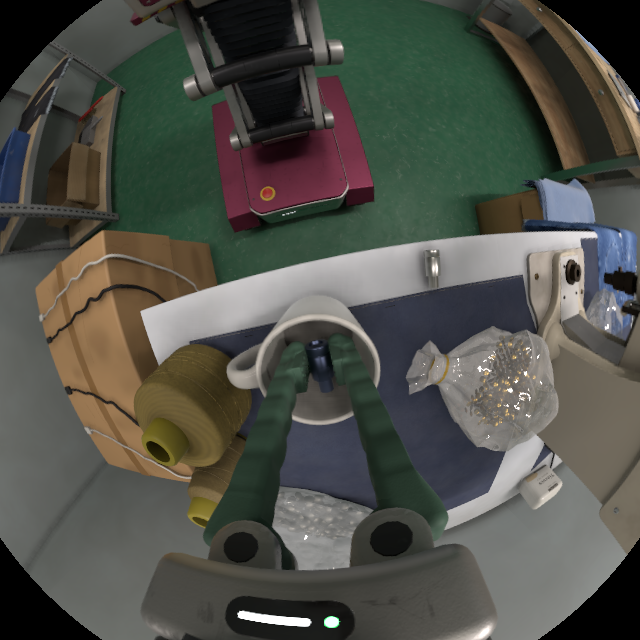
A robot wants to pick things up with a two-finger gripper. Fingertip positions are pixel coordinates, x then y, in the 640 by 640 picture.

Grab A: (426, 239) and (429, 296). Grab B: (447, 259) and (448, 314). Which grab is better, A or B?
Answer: A

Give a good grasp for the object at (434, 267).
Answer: [[413, 270], [444, 266]]

